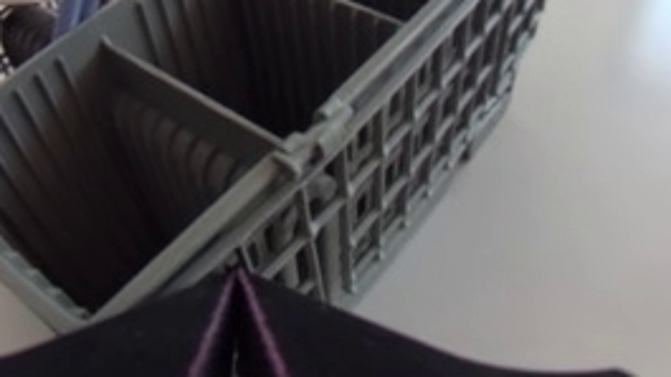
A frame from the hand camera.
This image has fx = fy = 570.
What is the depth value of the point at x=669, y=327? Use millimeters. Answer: 203 mm
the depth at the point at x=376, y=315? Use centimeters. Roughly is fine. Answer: 21 cm
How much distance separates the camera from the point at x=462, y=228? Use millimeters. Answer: 236 mm
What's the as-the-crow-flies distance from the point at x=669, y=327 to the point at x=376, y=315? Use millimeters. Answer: 124 mm
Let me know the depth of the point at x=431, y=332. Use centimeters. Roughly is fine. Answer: 21 cm
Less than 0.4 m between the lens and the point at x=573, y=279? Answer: Yes
